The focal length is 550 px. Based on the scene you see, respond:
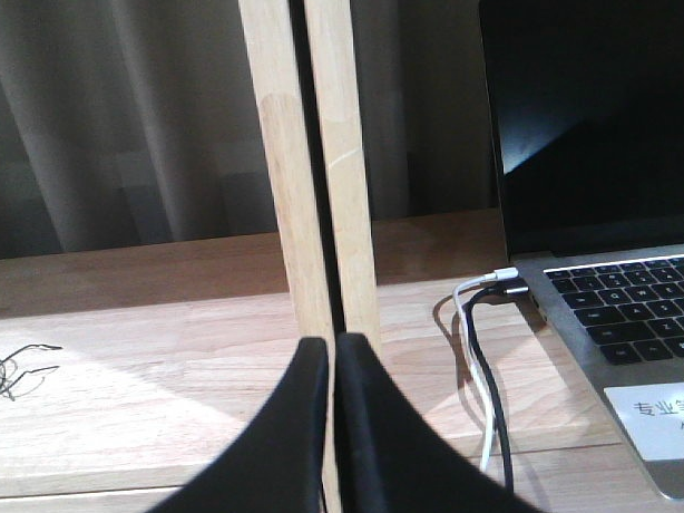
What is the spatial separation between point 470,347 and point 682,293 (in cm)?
15.7

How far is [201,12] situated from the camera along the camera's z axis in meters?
0.566

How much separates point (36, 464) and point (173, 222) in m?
0.363

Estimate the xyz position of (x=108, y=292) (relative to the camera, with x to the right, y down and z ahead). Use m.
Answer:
(-0.210, 0.033, 0.499)

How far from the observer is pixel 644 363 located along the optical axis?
0.320m

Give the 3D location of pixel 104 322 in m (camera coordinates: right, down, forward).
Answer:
(-0.193, 0.054, 0.450)

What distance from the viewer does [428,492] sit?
0.202 ft

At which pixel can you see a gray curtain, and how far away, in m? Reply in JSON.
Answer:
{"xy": [133, 114], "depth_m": 0.608}

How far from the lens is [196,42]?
0.579m

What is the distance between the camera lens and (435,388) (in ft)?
1.124

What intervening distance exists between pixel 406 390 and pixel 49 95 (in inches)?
19.67

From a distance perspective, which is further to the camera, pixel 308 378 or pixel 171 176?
pixel 171 176

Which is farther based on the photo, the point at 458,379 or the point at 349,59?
the point at 458,379

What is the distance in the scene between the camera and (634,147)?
17.75 inches

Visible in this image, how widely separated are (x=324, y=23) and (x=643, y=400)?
245mm

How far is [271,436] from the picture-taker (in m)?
0.075

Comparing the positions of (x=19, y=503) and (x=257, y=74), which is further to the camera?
(x=19, y=503)

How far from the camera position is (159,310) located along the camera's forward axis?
1.501ft
